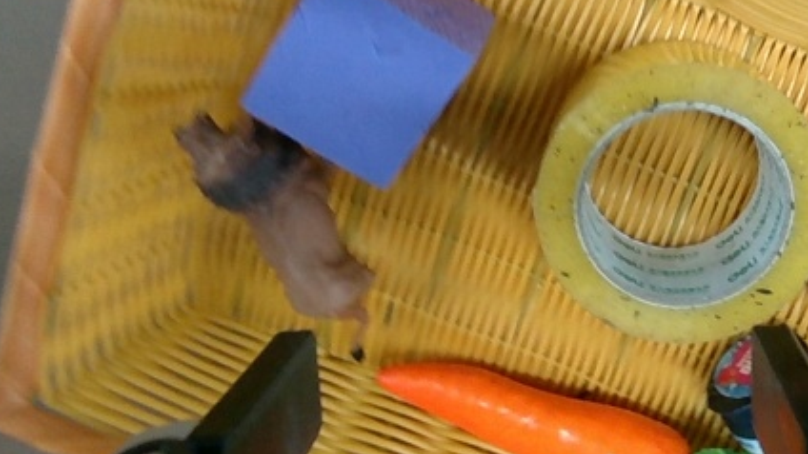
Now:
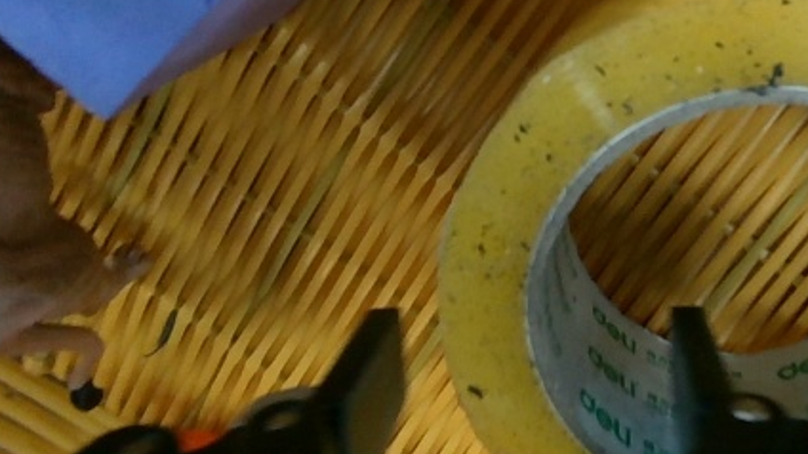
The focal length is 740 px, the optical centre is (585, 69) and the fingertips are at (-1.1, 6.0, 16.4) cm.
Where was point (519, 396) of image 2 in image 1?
[585, 271]
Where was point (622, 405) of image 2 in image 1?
[636, 273]
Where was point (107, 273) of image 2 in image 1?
[368, 278]
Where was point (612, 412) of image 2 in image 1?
[631, 275]
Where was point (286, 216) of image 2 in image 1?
[441, 233]
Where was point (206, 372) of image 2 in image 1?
[414, 330]
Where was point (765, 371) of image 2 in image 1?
[710, 247]
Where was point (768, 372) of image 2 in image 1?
[711, 247]
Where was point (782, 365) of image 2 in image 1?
[718, 242]
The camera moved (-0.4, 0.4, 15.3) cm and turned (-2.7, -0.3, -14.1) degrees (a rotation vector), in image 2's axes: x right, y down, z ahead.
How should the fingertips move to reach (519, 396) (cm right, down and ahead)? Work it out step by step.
In image 1: (585, 271)
Lens distortion: small
Without the rotation = (585, 271) rotated by (2.7, 0.3, 14.1) degrees = (544, 229)
Disparity in y = 229 - 396 = -167 px
Pixels from centre = 229 - 69 = 160 px
Depth = (focal length * move down - pixels from centre * move ahead) / disparity = (740 * 0.4 - 160 * 15.3) / (-167) = (296 - 2448) / (-167) = -2152 / (-167) = 12.9 cm
Right of the camera = (x - centre x) * depth / focal length = (519 - 585) * 12.9 / 740 = -1.2 cm
Down from the camera = (y - centre y) * depth / focal length = (396 - 69) * 12.9 / 740 = 5.7 cm
From the fingertips = (right, down, depth) - fingertips = (-1.2, 5.7, 12.9) - (-1.1, 6.0, 16.4) = (-0.1, -0.3, -3.5) cm
Between the fingers? maybe
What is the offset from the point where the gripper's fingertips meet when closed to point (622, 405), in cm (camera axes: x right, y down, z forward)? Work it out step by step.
In image 1: (636, 273)
Lens distortion: small
Without the rotation = (636, 273) rotated by (2.7, 0.3, 14.1) degrees = (593, 243)
Disparity in y = 243 - 405 = -162 px
Pixels from centre = 243 - 69 = 174 px
Depth = (focal length * move down - pixels from centre * move ahead) / disparity = (740 * 0.4 - 174 * 15.3) / (-162) = (296 - 2662.2) / (-162) = -2366.2 / (-162) = 14.6 cm
Right of the camera = (x - centre x) * depth / focal length = (622 - 585) * 14.6 / 740 = 0.7 cm
Down from the camera = (y - centre y) * depth / focal length = (405 - 69) * 14.6 / 740 = 6.6 cm
From the fingertips = (right, down, depth) - fingertips = (0.7, 6.6, 14.6) - (-1.1, 6.0, 16.4) = (1.8, 0.6, -1.8) cm
Between the fingers? yes
